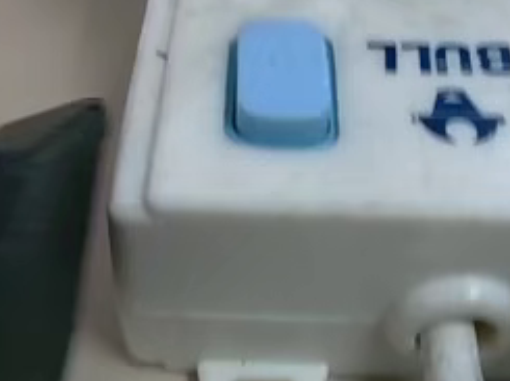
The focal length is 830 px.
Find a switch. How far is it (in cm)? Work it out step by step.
Position in the image: (282, 84)
Edge pixels: (227, 83), (334, 83)
Apparent size = 334 − 227 = 107 px
Actual size ≈ 1.3 cm
Distance = focal length × actual size / apparent size = 830 × 1.3 / 107 = 10.1 cm
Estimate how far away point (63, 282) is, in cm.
8.8
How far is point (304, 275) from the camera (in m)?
0.093
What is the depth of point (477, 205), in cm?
8.9
